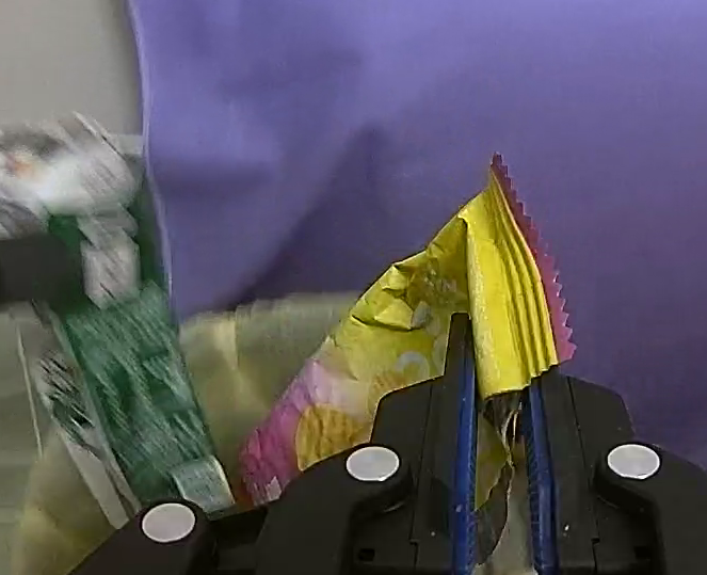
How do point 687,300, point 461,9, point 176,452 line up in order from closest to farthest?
point 176,452, point 461,9, point 687,300

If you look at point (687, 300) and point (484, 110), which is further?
point (687, 300)

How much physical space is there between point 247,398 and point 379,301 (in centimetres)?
15.9

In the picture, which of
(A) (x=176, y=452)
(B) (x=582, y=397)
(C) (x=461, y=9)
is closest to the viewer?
(B) (x=582, y=397)

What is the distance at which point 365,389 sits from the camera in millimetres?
146

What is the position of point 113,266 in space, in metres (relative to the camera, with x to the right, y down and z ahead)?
(-0.060, -0.003, 0.156)

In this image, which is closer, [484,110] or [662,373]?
[484,110]

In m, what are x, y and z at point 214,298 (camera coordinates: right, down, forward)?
(-0.082, 0.008, 0.383)

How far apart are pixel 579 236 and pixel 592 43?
10.9cm

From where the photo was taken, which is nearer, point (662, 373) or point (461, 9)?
point (461, 9)

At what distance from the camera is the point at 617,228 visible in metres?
0.352

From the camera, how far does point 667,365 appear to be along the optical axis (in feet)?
1.309

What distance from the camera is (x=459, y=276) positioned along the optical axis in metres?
0.123

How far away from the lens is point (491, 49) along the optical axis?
315 mm

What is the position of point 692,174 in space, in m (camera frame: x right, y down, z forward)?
(0.198, -0.063, 0.342)

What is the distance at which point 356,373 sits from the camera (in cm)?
14.9

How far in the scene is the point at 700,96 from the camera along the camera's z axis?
0.325 metres

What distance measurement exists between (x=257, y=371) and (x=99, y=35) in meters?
0.280

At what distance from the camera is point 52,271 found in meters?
0.145

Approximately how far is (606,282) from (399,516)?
32.3 centimetres

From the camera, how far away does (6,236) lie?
5.49 inches

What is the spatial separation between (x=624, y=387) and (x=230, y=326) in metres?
0.259

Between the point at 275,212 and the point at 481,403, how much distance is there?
0.876 feet
